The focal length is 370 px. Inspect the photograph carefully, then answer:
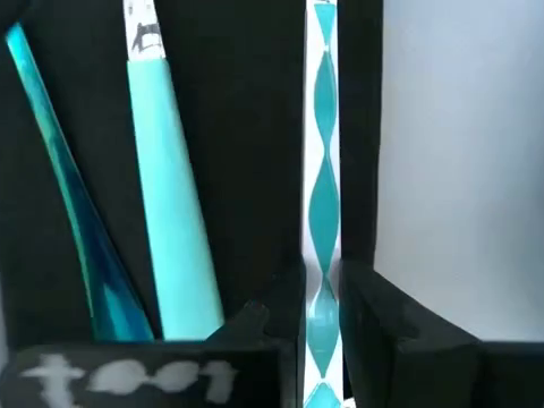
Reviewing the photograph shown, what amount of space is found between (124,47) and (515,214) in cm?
13.8

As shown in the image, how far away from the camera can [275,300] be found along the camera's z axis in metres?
0.075

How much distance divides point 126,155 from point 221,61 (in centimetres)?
3.9

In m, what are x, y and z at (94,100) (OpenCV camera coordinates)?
(-0.050, -0.029, 0.106)

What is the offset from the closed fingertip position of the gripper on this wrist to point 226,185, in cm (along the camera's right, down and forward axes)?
(-3.1, -2.6, 1.0)

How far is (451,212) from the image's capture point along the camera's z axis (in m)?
0.125

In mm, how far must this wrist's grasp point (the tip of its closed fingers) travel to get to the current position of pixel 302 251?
9

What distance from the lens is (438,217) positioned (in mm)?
125

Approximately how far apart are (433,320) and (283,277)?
0.115ft

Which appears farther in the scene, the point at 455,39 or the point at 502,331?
the point at 502,331

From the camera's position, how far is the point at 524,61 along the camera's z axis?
0.114m

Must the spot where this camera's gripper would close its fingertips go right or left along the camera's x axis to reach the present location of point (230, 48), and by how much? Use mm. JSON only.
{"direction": "left", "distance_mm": 27}

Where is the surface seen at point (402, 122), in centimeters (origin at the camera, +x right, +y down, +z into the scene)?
(4.3, -2.6, 11.7)

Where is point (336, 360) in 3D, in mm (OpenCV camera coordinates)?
(19, 47, 107)

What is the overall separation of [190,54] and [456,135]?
87 millimetres

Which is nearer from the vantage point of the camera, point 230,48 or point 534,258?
point 230,48

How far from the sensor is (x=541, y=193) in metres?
0.126

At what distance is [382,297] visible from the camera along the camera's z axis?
75 millimetres

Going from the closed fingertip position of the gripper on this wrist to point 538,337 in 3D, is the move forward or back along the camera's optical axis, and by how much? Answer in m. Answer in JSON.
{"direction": "forward", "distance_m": 0.031}

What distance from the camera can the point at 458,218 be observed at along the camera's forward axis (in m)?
0.125

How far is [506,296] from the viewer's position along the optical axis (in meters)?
0.134

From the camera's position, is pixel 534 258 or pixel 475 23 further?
pixel 534 258

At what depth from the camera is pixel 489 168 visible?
122mm

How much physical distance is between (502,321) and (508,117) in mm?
78
